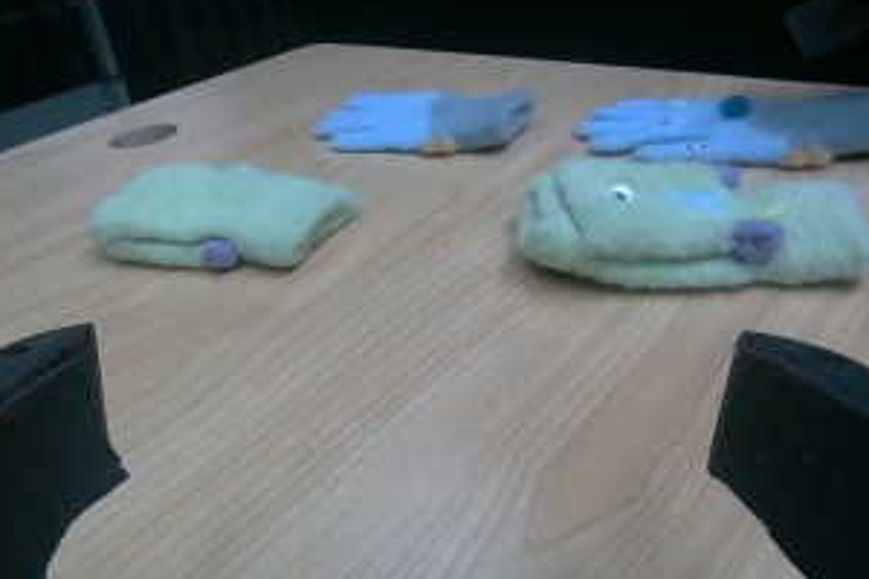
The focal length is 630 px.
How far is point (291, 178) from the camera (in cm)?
29.5
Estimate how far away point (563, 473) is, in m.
0.162
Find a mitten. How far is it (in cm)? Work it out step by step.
Location: (433, 123)
Endpoints: (319, 126), (528, 122)
Span in pixels = sqrt((528 - 319)^2 + (126 - 122)^2) = 209 px
Real span ≈ 12.7 cm
Distance = focal length * real span / span in pixels = 630 * 12.7 / 209 = 38.3 cm
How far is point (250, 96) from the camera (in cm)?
49.9
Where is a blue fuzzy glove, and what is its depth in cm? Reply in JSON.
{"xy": [786, 134], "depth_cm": 28.3}
